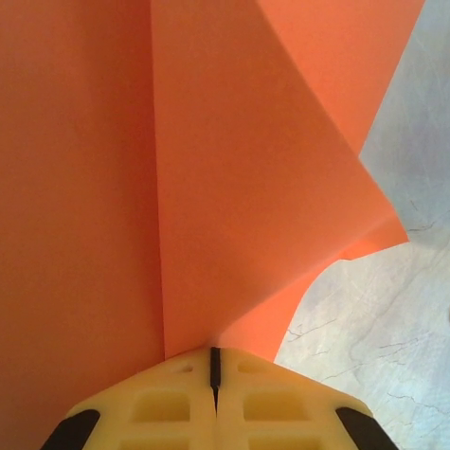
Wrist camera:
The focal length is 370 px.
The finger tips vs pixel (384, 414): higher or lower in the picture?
higher
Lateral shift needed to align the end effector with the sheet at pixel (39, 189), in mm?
29 millimeters to the left
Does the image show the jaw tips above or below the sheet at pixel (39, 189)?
below
